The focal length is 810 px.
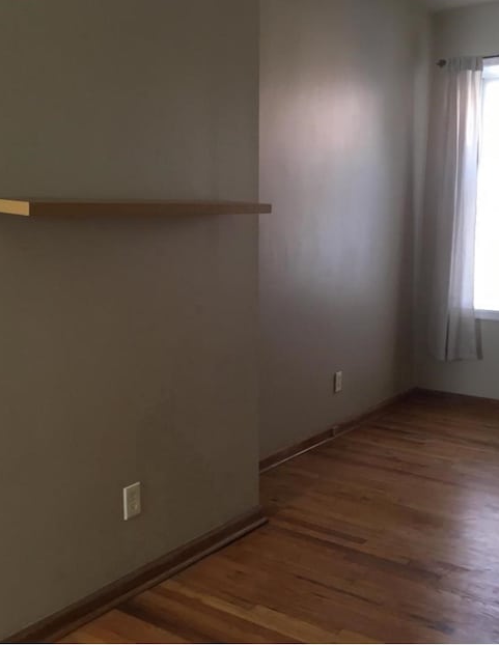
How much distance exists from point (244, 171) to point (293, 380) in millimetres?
1385

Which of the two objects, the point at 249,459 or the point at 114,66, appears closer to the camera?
the point at 114,66

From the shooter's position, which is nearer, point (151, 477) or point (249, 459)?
point (151, 477)

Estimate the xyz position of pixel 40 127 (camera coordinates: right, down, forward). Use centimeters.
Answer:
(-58, -55, 226)

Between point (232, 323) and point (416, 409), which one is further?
point (416, 409)

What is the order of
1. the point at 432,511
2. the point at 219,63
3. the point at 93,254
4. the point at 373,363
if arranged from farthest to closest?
the point at 373,363 → the point at 432,511 → the point at 219,63 → the point at 93,254

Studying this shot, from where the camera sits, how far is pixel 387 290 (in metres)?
5.03

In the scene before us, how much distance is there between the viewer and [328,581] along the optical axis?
2811 millimetres

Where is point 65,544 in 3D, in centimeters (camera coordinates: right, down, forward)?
(-55, 67, 246)

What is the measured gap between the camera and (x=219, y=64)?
290 cm

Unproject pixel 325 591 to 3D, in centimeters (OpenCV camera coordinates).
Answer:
(25, 90, 274)

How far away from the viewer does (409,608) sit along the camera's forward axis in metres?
2.64

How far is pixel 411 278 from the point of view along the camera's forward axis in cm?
533

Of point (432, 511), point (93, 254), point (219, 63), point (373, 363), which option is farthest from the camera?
point (373, 363)

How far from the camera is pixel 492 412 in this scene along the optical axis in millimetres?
5089

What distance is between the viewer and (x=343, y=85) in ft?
14.2

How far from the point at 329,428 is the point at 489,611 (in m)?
1.92

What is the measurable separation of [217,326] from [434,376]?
2.80 meters

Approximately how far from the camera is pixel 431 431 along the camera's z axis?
4.63m

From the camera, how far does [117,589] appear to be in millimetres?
2641

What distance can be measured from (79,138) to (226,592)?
60.8 inches

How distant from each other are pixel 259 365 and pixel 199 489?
3.32 ft

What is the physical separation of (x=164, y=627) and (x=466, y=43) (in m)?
4.05
